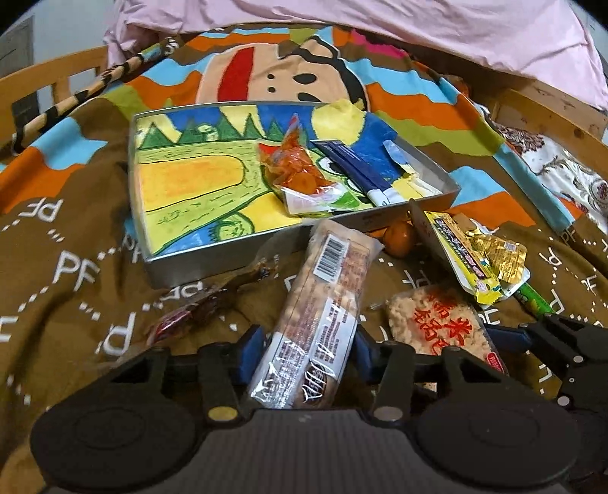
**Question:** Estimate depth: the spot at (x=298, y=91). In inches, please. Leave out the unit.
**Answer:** 16.9

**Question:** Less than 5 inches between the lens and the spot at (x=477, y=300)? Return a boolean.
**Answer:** false

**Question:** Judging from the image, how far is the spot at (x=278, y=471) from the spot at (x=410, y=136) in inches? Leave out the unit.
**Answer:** 18.7

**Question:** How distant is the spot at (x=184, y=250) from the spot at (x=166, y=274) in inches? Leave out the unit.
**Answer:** 0.8

